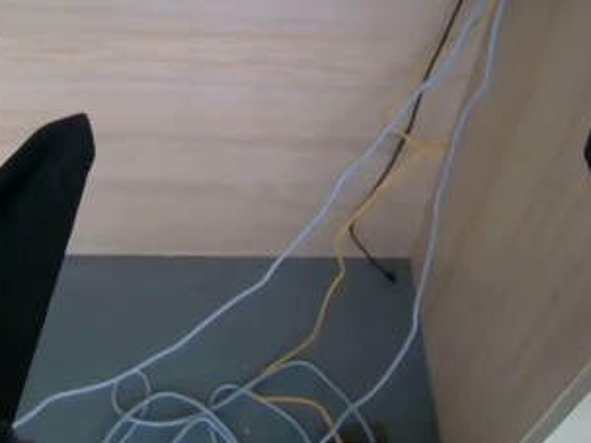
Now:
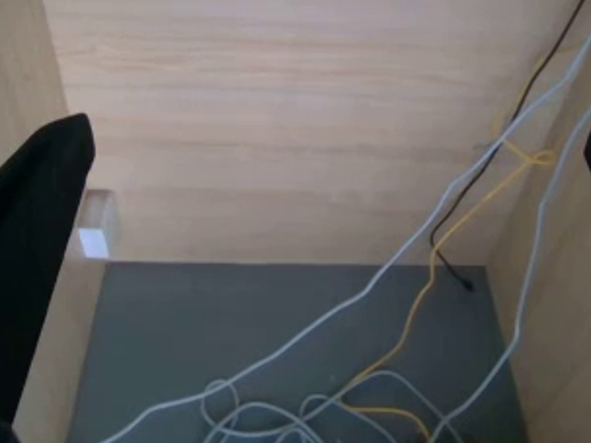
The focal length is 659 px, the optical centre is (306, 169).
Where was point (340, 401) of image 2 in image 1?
[250, 390]
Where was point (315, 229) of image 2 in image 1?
[233, 220]
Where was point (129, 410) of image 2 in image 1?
[41, 397]
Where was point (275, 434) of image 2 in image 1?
[183, 423]
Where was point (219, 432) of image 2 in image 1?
[127, 421]
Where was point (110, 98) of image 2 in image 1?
[9, 90]
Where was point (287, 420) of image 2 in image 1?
[196, 410]
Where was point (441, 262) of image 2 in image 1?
[362, 254]
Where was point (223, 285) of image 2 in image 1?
[145, 276]
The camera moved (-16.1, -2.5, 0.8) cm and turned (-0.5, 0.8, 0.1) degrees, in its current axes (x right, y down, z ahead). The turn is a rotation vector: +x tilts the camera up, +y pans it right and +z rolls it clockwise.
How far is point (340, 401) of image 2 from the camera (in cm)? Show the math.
In image 1: (250, 390)
Lens distortion: small
Corrected for the turn = (250, 390) rotated by (0.5, -0.8, -0.1) degrees = (241, 384)
Parallax in x = 241 − 340 = -99 px
Pixels from centre = 241 − 306 = -65 px
Depth = (focal length × move right − pixels from centre × move ahead) / parallax = (659 × (-16.1) − (-65) × 0.8) / (-99) = (-10609.9 − (-52)) / (-99) = -10557.9 / (-99) = 106.6 cm
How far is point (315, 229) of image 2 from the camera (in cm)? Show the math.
In image 1: (233, 220)
Lens distortion: small
Corrected for the turn = (233, 220) rotated by (0.5, -0.8, -0.1) degrees = (224, 214)
Parallax in x = 224 − 315 = -91 px
Pixels from centre = 224 − 306 = -82 px
Depth = (focal length × move right − pixels from centre × move ahead) / parallax = (659 × (-16.1) − (-82) × 0.8) / (-91) = (-10609.9 − (-65.6)) / (-91) = -10544.3 / (-91) = 115.9 cm
